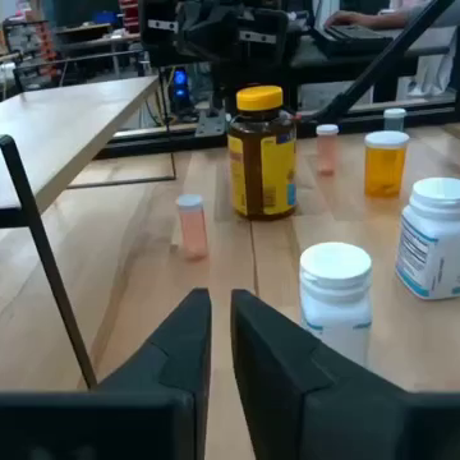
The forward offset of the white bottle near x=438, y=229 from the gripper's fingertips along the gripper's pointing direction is 18.8 cm.
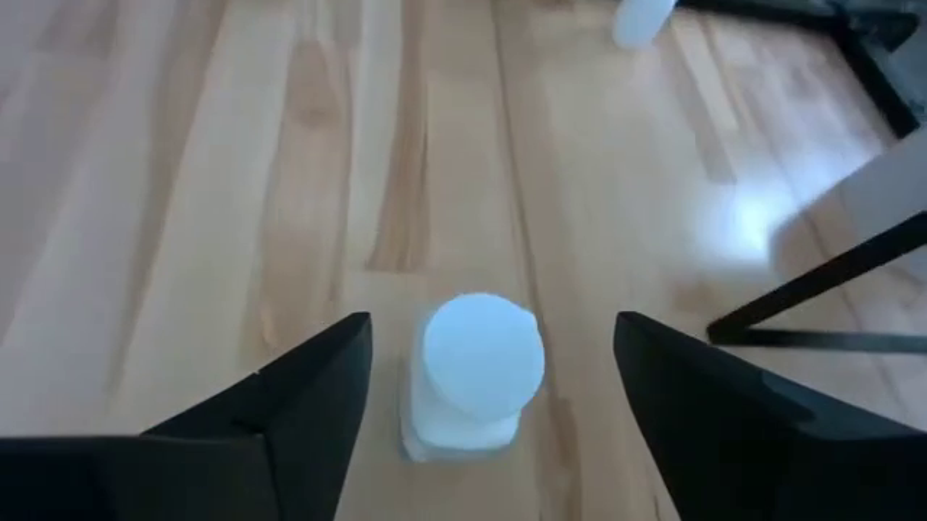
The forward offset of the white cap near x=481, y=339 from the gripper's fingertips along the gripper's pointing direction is 3.4 cm.
